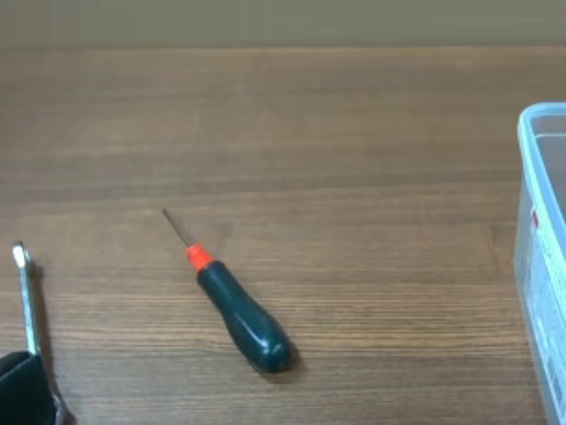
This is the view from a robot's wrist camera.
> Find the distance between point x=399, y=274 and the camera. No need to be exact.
35cm
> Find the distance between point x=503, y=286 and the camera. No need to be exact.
33cm
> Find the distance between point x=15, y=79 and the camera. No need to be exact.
59cm
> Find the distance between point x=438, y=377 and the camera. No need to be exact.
29cm
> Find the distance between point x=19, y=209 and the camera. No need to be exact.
42cm
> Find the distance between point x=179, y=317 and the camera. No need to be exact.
33cm
